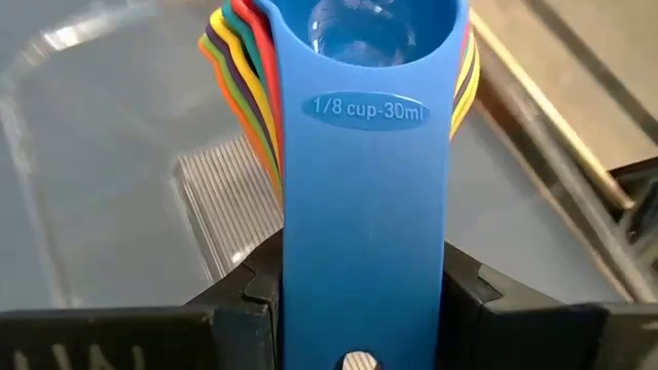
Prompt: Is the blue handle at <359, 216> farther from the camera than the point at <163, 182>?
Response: no

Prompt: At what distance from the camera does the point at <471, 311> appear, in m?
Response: 0.065 m

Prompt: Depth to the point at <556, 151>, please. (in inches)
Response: 9.7 in

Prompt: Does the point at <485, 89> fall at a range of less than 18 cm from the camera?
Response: no

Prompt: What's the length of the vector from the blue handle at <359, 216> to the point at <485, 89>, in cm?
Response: 24.4 cm

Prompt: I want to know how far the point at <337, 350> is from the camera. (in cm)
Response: 7.2 cm

